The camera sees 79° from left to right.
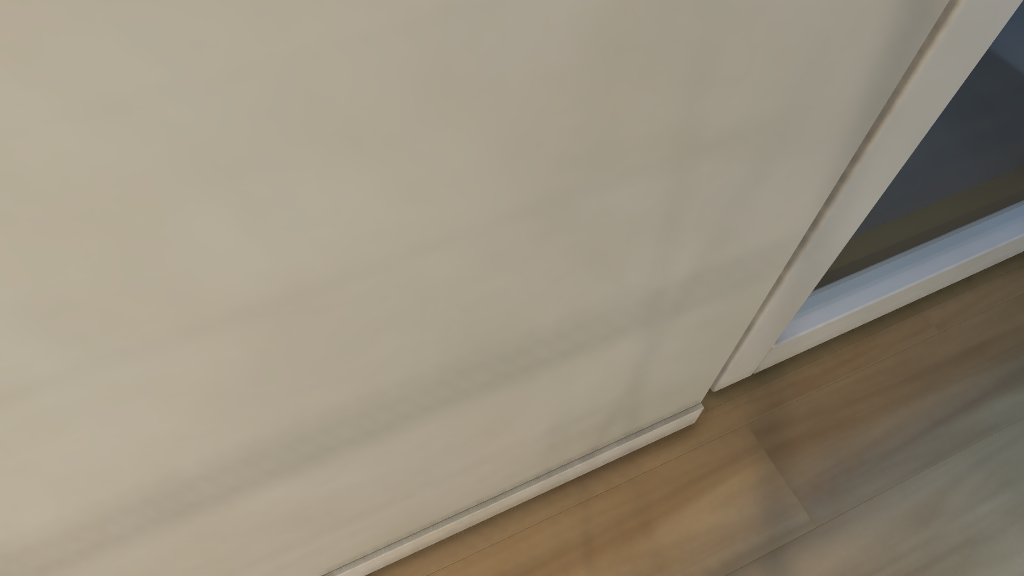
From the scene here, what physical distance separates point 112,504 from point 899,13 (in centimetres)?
69.3

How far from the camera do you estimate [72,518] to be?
49.3 centimetres

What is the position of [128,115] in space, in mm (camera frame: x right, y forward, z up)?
(-159, 259, 72)

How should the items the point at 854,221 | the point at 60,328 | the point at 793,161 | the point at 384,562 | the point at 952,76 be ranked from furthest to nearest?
the point at 384,562 > the point at 854,221 > the point at 952,76 > the point at 793,161 > the point at 60,328

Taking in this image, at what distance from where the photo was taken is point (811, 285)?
0.87 m

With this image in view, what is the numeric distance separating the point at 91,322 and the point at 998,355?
1.41m

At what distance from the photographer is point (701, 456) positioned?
1.07 metres

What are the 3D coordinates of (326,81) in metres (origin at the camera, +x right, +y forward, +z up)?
(-0.085, 0.285, 0.094)

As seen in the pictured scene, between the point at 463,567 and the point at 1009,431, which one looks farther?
the point at 1009,431

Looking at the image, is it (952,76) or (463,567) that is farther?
(463,567)

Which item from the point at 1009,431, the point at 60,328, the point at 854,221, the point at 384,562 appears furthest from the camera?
the point at 1009,431

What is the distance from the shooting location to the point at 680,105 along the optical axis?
15.99 inches

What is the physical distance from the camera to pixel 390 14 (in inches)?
10.73

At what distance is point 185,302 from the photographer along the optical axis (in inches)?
14.10

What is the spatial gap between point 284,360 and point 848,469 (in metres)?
0.98

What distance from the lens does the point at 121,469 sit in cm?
46.7

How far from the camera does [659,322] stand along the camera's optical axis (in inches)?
27.11

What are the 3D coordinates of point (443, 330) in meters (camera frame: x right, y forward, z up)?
(-0.055, 0.505, -0.034)

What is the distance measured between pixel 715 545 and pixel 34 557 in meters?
0.88

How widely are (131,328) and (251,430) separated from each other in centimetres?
17.2

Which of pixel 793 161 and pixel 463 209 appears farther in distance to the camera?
pixel 793 161

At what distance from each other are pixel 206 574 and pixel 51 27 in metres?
0.67

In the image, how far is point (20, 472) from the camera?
0.42 meters
